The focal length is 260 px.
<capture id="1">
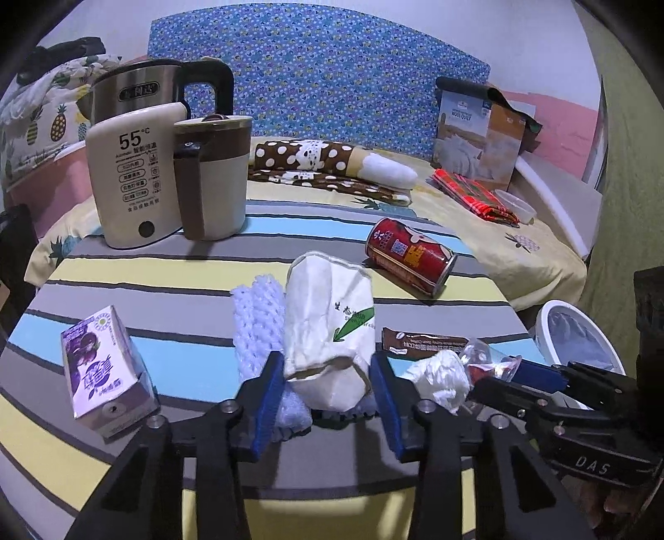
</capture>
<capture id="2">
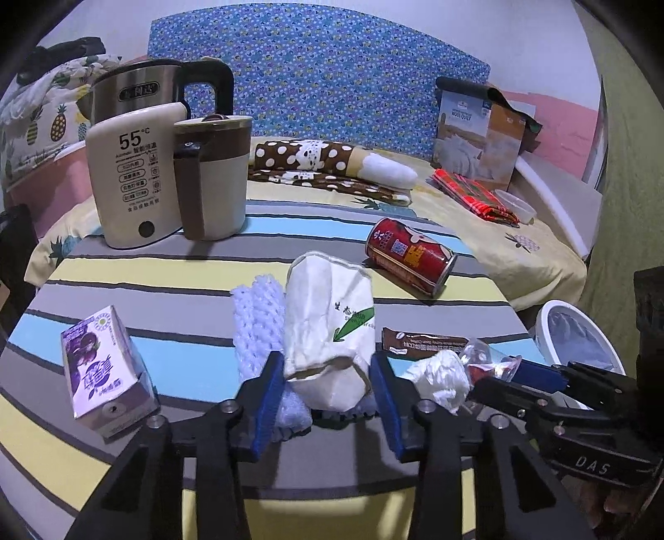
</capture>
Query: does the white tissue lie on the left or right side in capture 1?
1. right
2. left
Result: 1. right
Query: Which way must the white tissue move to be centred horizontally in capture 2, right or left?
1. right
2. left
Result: 2. left
